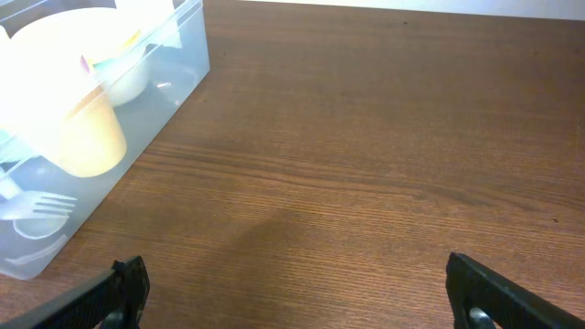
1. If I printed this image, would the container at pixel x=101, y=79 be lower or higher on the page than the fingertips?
In the image, the container at pixel x=101, y=79 appears higher than the fingertips.
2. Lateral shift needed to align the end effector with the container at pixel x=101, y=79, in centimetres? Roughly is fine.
Taken left-right from the claw, the container is located 14 cm to the left.
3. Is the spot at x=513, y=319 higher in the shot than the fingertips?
No.
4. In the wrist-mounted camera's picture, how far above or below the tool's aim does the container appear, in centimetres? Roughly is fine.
In the gripper frame, the vertical correction needed to align with the container is 4 cm up.
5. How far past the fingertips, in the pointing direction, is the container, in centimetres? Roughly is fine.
The remaining forward travel before the fingers are even with the container is 15 cm.
